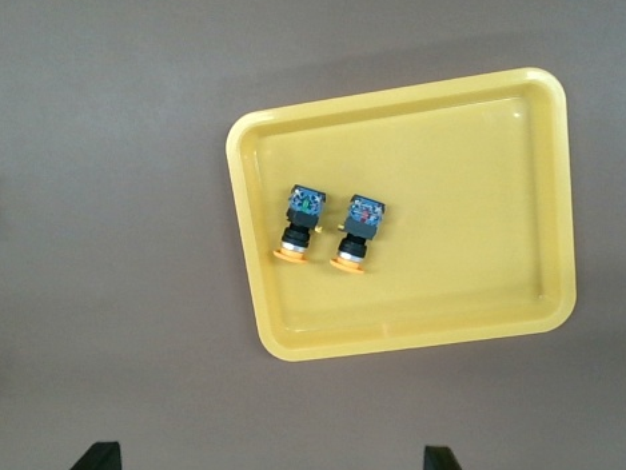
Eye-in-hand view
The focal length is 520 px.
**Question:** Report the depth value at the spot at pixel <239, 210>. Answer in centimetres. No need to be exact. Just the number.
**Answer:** 54

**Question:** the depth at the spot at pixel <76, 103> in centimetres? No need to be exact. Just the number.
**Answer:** 56

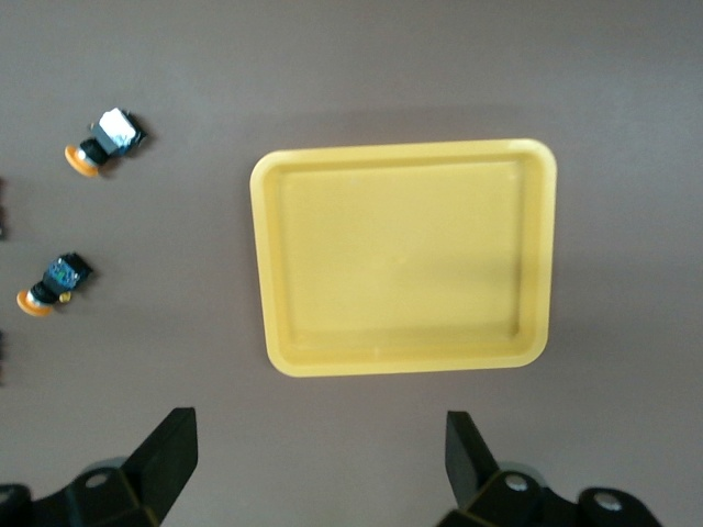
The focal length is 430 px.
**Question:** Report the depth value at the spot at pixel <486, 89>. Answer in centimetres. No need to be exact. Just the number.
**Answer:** 46

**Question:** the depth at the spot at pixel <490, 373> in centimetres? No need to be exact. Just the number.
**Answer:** 54

